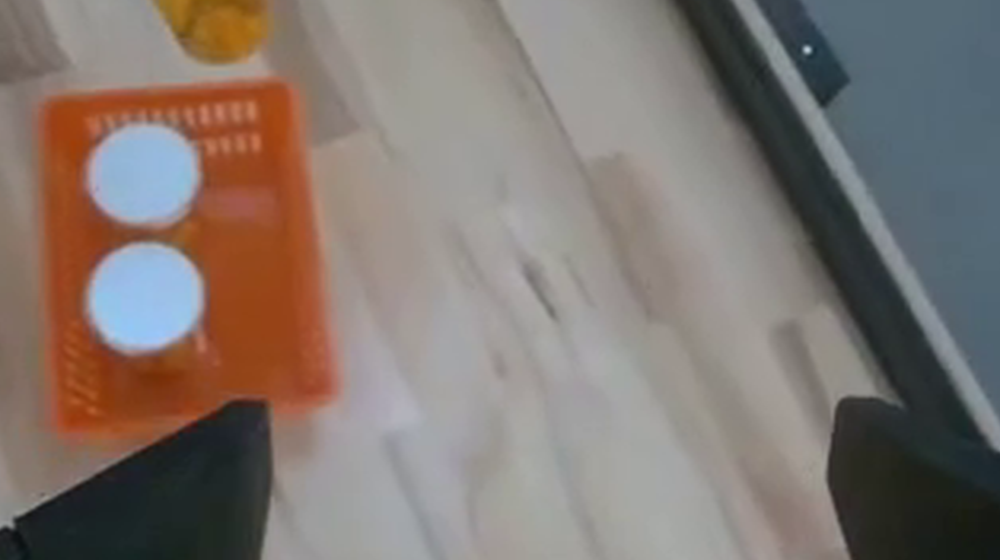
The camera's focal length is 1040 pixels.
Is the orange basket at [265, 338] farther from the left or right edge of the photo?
right
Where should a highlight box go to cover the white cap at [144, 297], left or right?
left
